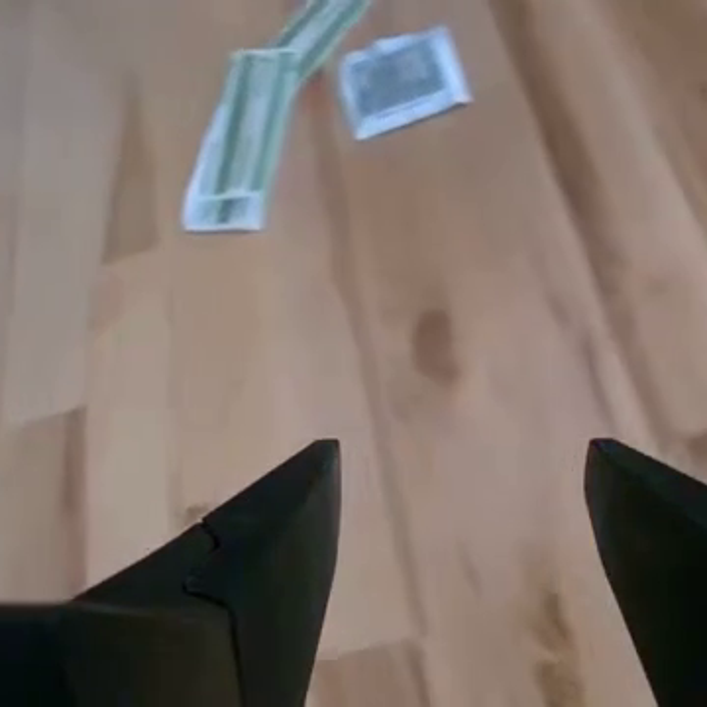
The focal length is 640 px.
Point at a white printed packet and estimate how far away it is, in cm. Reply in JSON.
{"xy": [403, 79], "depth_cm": 29.8}
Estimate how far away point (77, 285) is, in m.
0.301
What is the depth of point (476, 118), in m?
0.282
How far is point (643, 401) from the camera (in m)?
0.220
